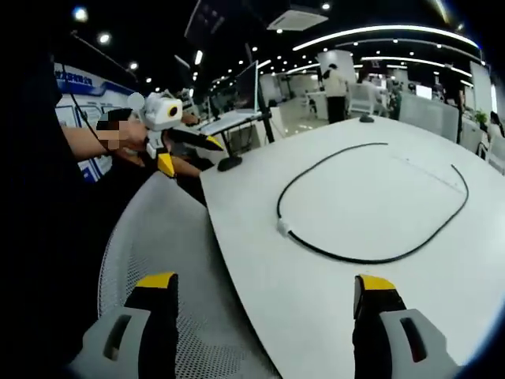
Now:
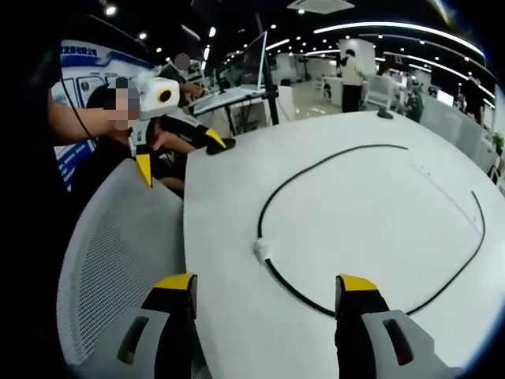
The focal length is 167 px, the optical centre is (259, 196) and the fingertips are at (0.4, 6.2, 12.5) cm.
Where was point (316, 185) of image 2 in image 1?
[316, 180]
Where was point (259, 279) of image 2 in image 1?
[285, 247]
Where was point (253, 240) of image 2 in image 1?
[275, 221]
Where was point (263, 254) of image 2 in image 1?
[286, 228]
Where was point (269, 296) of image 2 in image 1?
[296, 257]
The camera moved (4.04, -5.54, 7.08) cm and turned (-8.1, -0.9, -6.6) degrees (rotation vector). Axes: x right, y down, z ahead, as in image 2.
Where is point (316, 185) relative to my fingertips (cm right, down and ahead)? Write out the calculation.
Match in image 1: (316, 180)
Lens distortion: small
Without the rotation = (316, 180) rotated by (8.1, 0.9, 6.6) degrees = (323, 163)
Disparity in y = 163 − 185 = -22 px
Pixels from centre = 163 − 196 = -33 px
Depth = (focal length × move down − pixels from centre × move ahead) ÷ disparity = (167 × (-5.54) − (-33) × 7.08) ÷ (-22) = (-925.18 − (-233.64)) ÷ (-22) = -691.54 ÷ (-22) = 31.4 cm
Right of the camera ≈ 11.0 cm
Down from the camera ≈ -2.1 cm
From the fingertips = (right, down, depth) − fingertips = (11.0, -2.1, 31.4) − (0.4, 6.2, 12.5) = (10.6, -8.3, 18.9) cm
If I closed now, would that point be between the fingertips? no
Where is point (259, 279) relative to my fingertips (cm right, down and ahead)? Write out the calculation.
Match in image 1: (285, 247)
Lens distortion: too large to triangulate
Depth ≈ 20.0 cm
Right of the camera ≈ -0.1 cm
Down from the camera ≈ 11.0 cm
From the fingertips = (right, down, depth) − fingertips = (-0.1, 11.0, 20.0) − (0.4, 6.2, 12.5) = (-0.5, 4.8, 7.5) cm
If I closed now, would that point be between the fingertips? no
